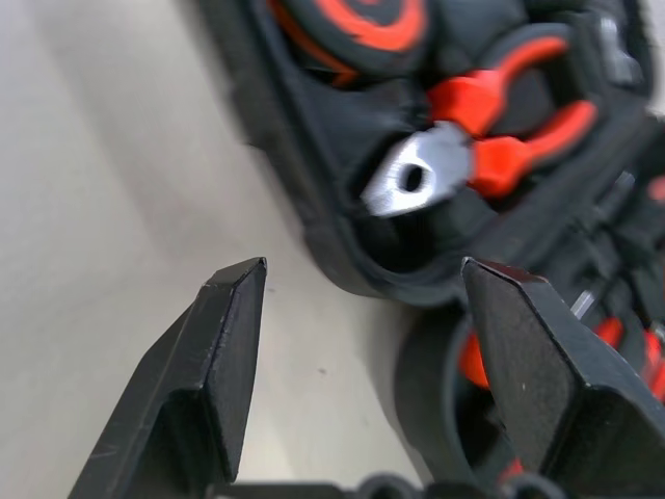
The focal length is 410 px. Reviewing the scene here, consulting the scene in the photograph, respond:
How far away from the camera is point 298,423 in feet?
0.391

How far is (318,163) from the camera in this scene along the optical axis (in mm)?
105

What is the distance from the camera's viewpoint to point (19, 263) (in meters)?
0.090

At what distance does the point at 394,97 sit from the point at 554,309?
0.235 feet

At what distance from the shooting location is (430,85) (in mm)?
129

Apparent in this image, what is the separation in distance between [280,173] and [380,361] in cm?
7.0

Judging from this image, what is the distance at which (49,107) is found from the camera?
9.5 centimetres

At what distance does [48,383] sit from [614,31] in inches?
9.54

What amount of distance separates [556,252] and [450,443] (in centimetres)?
8.5

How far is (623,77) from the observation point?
0.180 metres

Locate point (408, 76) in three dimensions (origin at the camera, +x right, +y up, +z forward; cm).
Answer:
(2.2, 5.0, 11.7)

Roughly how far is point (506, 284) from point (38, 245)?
4.03 inches

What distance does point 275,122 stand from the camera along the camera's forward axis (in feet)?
0.339

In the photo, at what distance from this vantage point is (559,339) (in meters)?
0.067

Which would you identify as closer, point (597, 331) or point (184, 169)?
point (184, 169)

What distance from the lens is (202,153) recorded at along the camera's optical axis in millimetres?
112

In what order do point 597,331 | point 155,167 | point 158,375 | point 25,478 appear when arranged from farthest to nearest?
point 597,331 > point 155,167 > point 25,478 > point 158,375

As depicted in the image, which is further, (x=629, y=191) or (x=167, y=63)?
(x=629, y=191)

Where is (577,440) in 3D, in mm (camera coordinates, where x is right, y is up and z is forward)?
(38, -29, 64)

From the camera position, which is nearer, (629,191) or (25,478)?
(25,478)

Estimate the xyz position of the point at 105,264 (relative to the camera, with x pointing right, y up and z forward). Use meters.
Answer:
(-0.054, -0.003, 0.098)

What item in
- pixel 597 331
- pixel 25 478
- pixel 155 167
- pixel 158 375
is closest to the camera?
pixel 158 375

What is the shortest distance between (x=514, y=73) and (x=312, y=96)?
8.2 cm
